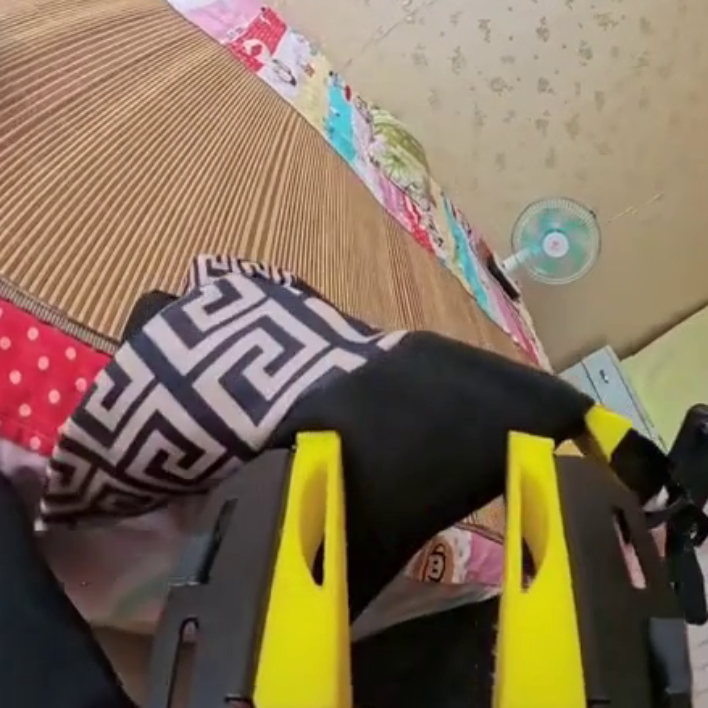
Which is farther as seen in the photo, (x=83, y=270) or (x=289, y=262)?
(x=289, y=262)

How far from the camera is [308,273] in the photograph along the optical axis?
2.411 ft

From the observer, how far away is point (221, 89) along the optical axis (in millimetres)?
869

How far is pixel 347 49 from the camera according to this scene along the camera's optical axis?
5.733ft

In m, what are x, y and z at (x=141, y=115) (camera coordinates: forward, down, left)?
(0.601, -0.354, 0.316)

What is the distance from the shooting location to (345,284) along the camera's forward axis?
82.7 cm

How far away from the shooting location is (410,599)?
1.992ft

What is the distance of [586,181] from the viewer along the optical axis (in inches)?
83.01

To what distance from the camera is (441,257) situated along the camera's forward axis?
59.15 inches

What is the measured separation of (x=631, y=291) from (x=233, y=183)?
2.638m

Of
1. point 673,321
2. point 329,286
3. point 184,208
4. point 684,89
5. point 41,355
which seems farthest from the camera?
point 673,321

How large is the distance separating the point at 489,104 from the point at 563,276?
0.885 meters

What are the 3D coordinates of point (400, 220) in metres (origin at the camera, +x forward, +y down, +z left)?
(1.384, -0.411, -0.133)

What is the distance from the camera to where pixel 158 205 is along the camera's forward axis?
538mm

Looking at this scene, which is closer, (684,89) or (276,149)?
(276,149)

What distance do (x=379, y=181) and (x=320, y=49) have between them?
31.83 inches

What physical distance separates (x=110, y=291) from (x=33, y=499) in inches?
7.71

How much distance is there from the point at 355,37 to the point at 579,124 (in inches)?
43.35

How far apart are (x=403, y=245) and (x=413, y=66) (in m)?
1.098

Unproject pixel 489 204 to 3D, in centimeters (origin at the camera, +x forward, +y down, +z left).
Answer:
(222.8, -78.1, -65.9)

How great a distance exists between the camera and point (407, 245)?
1288 mm

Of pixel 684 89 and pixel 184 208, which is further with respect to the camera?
pixel 684 89

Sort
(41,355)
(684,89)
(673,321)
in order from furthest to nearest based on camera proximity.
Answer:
(673,321), (684,89), (41,355)
